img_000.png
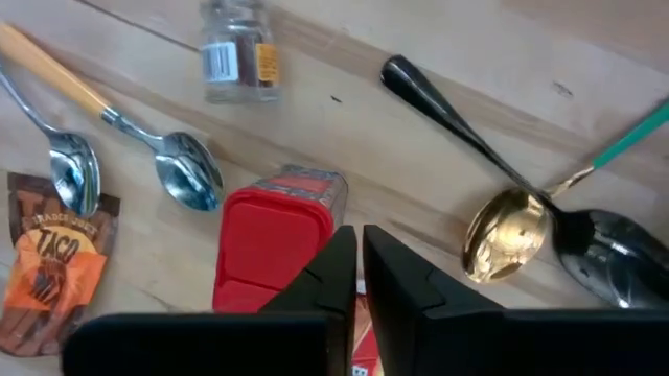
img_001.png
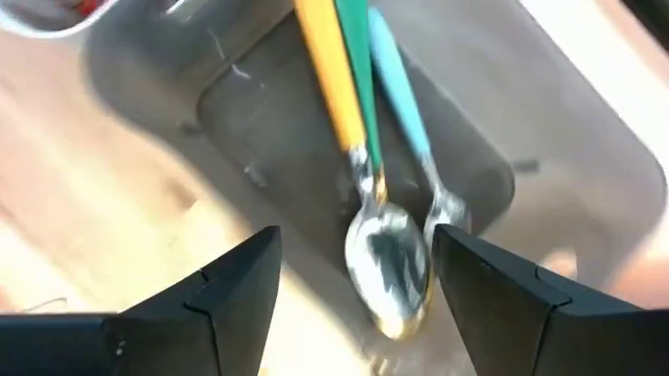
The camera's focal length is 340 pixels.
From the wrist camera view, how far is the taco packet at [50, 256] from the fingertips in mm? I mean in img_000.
259 millimetres
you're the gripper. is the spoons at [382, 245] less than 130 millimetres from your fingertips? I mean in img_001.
yes
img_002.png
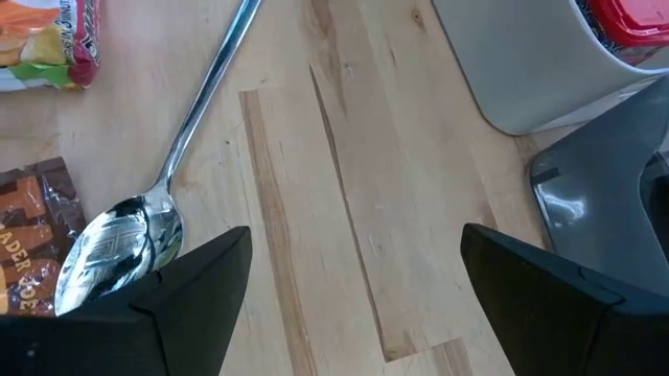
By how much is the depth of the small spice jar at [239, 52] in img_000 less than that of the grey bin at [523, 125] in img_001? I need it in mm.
38 millimetres
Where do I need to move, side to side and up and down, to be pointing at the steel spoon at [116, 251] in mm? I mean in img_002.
97 millimetres to the left, then 16 millimetres down
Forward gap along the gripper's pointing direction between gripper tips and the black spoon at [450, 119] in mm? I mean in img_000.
104 millimetres
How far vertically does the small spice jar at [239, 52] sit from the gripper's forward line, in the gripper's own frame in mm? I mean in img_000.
59 millimetres up
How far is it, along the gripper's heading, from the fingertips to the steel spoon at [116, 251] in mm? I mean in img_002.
21 millimetres
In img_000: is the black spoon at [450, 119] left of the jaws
no
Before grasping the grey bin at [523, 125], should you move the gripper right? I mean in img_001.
yes
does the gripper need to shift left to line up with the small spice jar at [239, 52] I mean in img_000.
yes
